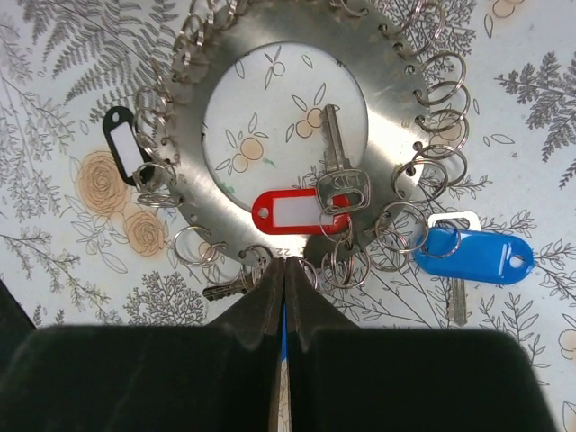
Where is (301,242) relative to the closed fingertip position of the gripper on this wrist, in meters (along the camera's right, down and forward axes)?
(0.008, -0.008, 0.029)

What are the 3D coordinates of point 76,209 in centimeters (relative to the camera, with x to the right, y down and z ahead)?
(-13.3, -0.7, 22.0)

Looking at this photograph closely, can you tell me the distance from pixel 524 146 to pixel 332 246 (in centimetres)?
9.3

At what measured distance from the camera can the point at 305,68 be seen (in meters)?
0.172

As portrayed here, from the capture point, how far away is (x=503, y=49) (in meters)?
0.147

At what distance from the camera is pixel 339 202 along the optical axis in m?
0.168

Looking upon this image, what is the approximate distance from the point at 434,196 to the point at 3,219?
0.897 feet

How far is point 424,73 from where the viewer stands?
15.7 centimetres

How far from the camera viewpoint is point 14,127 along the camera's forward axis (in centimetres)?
22.8

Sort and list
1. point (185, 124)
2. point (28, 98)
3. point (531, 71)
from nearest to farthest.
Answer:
point (531, 71) → point (185, 124) → point (28, 98)

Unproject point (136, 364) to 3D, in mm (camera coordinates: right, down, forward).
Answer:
(-14, 13, 32)

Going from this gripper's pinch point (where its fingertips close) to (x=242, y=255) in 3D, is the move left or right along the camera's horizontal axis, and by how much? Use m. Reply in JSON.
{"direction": "left", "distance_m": 0.023}

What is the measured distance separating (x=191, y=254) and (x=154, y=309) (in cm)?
4.4

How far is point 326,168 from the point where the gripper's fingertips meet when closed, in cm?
5.4

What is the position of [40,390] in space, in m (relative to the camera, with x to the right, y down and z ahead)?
(-0.021, 0.015, 0.030)

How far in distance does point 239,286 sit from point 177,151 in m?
0.082

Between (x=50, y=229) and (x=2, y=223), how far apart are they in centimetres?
4.4

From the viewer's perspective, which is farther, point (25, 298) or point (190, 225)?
point (25, 298)

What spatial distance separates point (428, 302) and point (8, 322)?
0.280m

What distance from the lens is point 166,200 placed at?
0.659ft

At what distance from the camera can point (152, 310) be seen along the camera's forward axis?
21.2 cm

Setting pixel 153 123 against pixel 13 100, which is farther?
pixel 13 100

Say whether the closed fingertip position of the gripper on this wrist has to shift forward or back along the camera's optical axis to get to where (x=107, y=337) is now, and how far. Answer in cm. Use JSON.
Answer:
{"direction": "back", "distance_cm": 11.6}

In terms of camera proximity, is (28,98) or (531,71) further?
(28,98)

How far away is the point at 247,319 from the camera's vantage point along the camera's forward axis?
8.3 cm

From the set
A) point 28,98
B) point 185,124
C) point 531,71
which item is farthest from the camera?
point 28,98

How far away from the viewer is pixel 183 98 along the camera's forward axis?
0.627 ft
